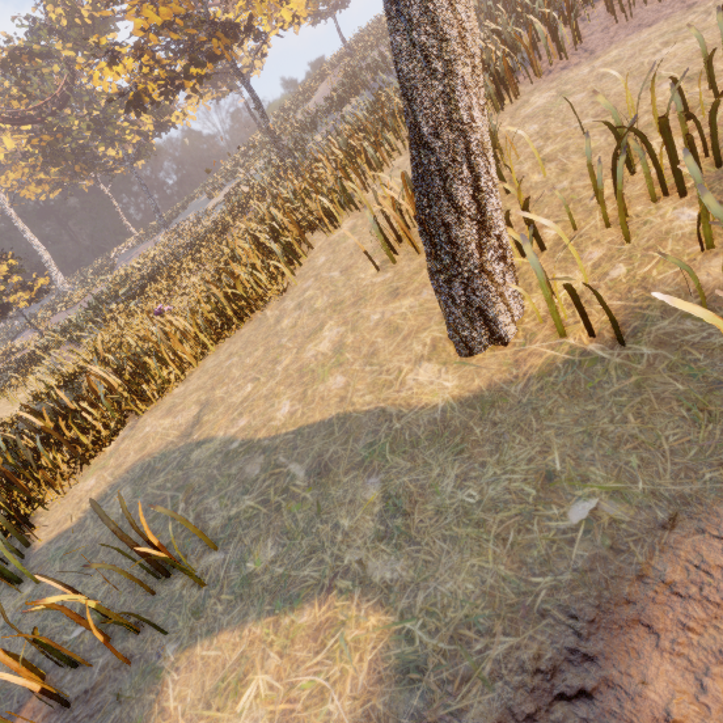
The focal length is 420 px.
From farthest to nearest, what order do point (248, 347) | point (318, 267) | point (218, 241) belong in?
point (218, 241)
point (318, 267)
point (248, 347)

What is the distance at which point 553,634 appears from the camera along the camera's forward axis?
240 centimetres

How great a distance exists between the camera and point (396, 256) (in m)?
7.59

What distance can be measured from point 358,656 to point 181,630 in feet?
6.21

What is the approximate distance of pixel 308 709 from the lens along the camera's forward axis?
273 centimetres

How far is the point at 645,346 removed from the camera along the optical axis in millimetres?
3464

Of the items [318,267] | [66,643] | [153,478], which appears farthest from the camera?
[318,267]

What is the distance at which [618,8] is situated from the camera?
10350mm

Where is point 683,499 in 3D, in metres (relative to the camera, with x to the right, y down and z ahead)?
(1.90, 0.82, 2.57)

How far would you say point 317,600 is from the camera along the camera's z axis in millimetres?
3318

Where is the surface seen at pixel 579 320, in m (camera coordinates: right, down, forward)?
(2.07, -0.40, 4.06)

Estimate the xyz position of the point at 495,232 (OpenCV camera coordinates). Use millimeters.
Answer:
(1218, -1182, 3856)

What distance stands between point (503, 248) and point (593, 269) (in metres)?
1.17

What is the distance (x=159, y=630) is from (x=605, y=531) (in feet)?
12.3

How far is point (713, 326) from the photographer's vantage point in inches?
128

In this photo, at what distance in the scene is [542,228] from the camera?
552 cm

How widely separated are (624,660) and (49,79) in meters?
51.4

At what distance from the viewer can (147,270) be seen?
27705 mm

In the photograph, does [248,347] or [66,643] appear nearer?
[66,643]

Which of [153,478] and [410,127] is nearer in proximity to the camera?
[410,127]

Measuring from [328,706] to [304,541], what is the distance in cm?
133

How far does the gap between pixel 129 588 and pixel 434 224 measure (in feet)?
16.4

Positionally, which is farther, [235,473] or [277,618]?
[235,473]
